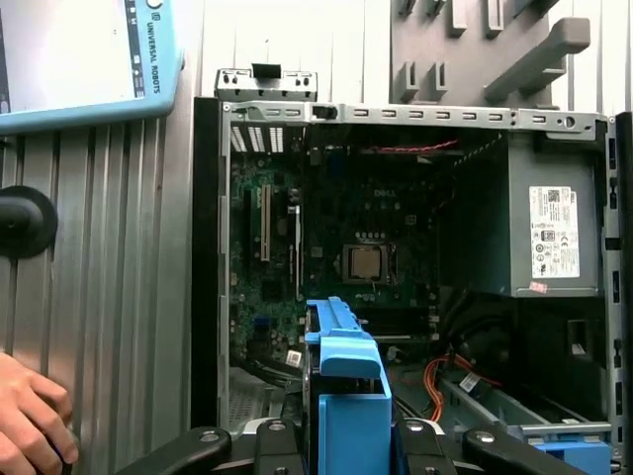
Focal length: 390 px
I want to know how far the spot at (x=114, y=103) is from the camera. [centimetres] Roughly 42.3 cm.
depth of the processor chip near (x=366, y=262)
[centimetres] Roughly 45.1 cm.
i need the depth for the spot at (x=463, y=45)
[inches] Depth: 19.2 in.
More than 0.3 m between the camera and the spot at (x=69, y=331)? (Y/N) Y
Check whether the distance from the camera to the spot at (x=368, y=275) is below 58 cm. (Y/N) Y
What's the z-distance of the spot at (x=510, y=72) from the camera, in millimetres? It's about 434 mm away.
